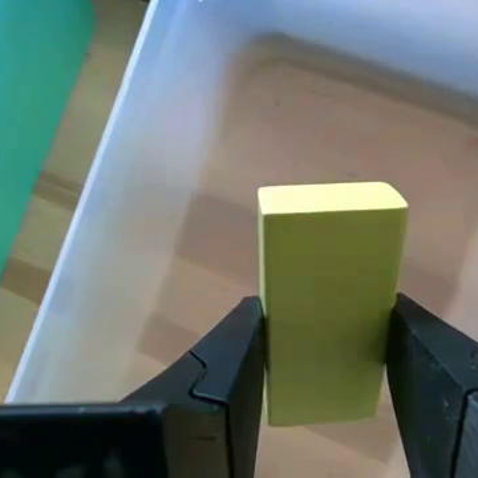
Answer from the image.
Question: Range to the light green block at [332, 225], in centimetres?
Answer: 8

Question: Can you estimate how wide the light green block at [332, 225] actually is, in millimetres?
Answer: 28

